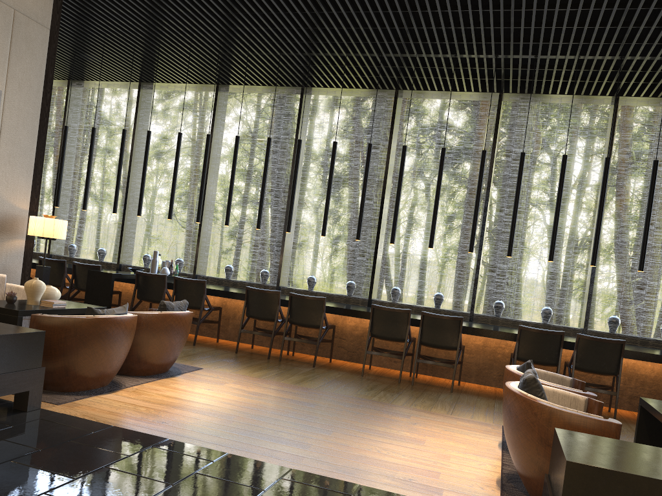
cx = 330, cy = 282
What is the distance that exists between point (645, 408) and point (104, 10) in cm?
721

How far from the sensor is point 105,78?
9.84m

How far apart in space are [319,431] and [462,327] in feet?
10.2

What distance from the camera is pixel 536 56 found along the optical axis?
6.83m

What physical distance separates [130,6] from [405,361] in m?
5.40

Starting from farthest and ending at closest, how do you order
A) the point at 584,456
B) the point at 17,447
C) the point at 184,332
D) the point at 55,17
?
the point at 55,17
the point at 184,332
the point at 17,447
the point at 584,456

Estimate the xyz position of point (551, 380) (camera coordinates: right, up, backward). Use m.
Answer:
(1.72, -0.77, -4.47)

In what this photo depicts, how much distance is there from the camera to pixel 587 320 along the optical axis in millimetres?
7693

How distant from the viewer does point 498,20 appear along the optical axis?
642 centimetres

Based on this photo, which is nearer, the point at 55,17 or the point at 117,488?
the point at 117,488

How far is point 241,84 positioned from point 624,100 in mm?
5655

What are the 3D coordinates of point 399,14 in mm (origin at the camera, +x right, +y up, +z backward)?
(784, 3078, -6583)

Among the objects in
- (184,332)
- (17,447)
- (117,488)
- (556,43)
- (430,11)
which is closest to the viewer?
(117,488)

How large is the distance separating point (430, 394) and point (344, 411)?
4.87ft

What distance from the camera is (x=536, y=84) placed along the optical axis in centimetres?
792

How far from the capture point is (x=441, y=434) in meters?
4.40

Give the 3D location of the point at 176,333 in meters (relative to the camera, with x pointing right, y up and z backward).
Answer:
(-1.38, -0.46, -5.11)

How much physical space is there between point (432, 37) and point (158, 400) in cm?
520

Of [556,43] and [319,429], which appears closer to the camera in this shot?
[319,429]

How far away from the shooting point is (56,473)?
2.77 metres

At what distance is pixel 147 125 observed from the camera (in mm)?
10114

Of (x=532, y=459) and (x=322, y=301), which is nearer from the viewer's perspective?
(x=532, y=459)

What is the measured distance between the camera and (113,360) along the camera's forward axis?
14.3 ft
